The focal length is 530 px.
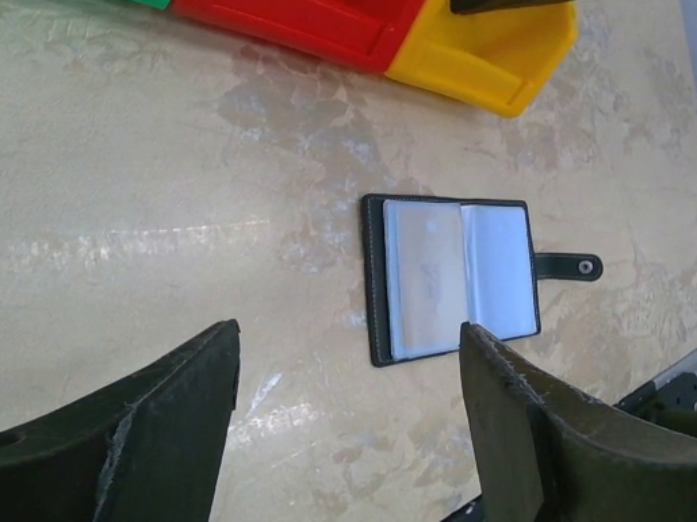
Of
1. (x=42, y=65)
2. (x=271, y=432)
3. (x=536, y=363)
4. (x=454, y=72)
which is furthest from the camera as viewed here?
(x=536, y=363)

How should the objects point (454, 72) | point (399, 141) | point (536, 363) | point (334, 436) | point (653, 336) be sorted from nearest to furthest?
point (334, 436)
point (454, 72)
point (399, 141)
point (536, 363)
point (653, 336)

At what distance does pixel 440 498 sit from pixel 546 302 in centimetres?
17.3

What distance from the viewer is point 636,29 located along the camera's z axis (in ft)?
1.79

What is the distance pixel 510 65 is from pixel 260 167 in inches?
7.82

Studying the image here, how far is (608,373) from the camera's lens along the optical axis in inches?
17.94

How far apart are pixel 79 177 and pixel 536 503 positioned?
22.6 cm

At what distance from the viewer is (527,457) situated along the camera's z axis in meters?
0.09

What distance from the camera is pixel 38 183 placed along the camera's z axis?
0.23 m

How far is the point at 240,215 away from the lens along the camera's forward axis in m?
0.28

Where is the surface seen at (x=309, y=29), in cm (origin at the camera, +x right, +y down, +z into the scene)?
(-2.0, -11.8, 26.6)

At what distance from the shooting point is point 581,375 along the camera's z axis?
1.420 feet

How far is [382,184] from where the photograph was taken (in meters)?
0.33

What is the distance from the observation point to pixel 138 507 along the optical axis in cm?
8.7

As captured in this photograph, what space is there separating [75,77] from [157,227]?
0.246 feet

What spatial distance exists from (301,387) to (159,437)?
198 millimetres

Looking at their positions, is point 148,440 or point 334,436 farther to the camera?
point 334,436

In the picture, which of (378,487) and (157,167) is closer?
(157,167)

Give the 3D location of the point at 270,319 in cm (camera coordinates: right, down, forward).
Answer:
(-4.1, 3.1, 28.1)

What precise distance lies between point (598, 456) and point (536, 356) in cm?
36.5

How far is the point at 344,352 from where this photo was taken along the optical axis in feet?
1.00

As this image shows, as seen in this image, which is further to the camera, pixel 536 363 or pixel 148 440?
pixel 536 363

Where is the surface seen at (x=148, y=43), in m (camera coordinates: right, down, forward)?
(-0.097, -0.105, 0.257)
